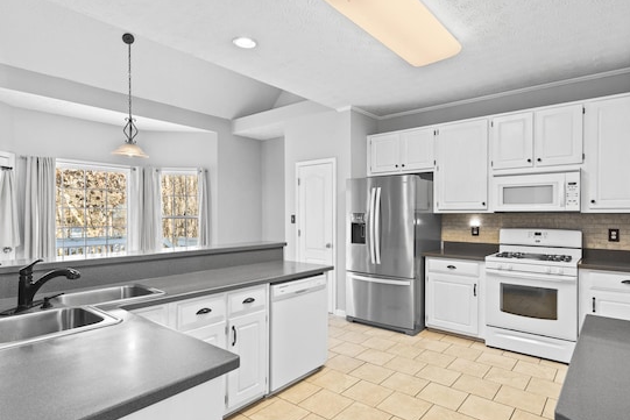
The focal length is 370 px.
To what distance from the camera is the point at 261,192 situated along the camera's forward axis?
6615 mm

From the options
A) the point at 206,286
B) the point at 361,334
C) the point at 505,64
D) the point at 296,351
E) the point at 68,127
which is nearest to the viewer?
the point at 206,286

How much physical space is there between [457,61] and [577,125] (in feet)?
4.08

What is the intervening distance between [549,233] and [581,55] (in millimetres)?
1632

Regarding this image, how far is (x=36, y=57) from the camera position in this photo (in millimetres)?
4067

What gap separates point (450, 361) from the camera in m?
3.13

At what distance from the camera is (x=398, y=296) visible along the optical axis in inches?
154

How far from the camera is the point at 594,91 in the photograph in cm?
348

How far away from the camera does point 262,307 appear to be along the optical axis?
2.50 m

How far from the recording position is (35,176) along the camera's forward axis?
482cm

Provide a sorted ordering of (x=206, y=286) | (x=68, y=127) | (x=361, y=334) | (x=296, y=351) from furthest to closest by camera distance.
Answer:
(x=68, y=127) > (x=361, y=334) > (x=296, y=351) > (x=206, y=286)

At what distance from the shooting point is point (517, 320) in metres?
3.25

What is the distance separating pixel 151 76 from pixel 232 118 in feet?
4.97

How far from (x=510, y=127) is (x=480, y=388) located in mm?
2464

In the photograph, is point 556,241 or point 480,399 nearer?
point 480,399

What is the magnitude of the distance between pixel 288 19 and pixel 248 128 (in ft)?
11.1

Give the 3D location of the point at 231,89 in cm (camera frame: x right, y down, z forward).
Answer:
(-120, -174, 545)

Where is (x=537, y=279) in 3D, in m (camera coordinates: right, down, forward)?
(1.99, 0.62, 3.14)

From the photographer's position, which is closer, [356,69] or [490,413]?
[490,413]

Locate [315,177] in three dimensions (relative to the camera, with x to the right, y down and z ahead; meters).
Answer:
(0.01, -0.42, 4.84)

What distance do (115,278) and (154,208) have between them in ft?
12.1

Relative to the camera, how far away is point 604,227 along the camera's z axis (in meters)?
3.37

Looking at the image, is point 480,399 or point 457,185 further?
point 457,185
